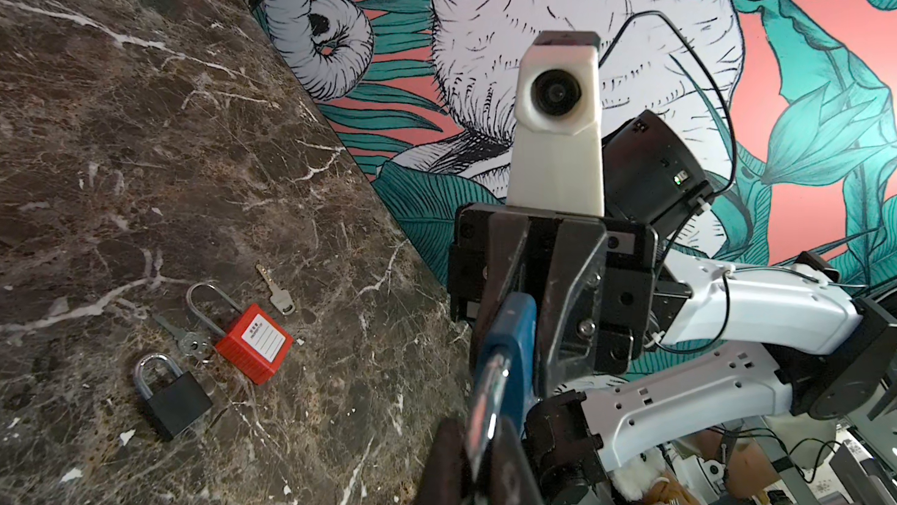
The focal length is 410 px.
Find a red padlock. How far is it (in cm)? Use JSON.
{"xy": [255, 343], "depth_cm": 31.9}
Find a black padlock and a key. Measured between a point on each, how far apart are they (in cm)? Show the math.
Black padlock: pixel (181, 401), depth ≈ 26.5 cm
Key: pixel (279, 297), depth ≈ 39.2 cm
Offset in the image plane ≈ 3.6 cm
Depth offset = 39.2 - 26.5 = 12.7 cm
Distance = √(offset in the image plane² + depth offset²) = √(3.6² + 12.7²) = 13.2 cm
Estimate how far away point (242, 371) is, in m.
0.320
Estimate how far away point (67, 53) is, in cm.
34.8
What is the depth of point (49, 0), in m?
0.360
